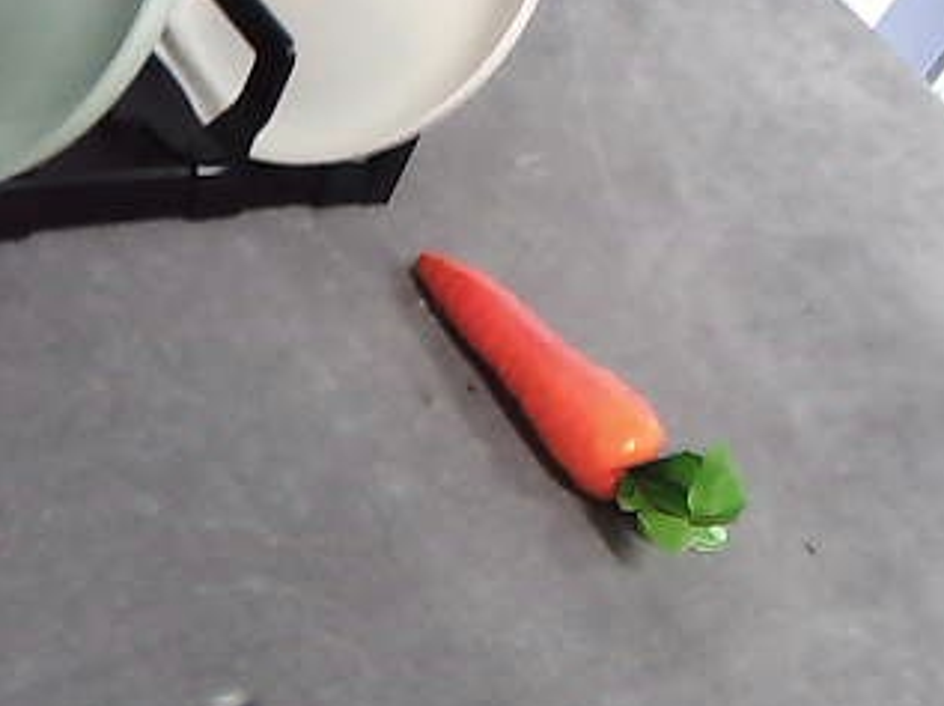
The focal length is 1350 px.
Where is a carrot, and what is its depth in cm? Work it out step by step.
Pixel: (588, 415)
Edge pixels: (540, 442), (599, 363)
Apparent size = sqrt((599 - 540)**2 + (442 - 363)**2) = 99 px
Real size ~ 4.1 cm
Distance from the camera = focal length * real size / apparent size = 1350 * 4.1 / 99 = 55.9 cm
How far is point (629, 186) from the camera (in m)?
0.732
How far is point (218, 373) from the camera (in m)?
0.488
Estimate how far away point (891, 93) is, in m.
1.025
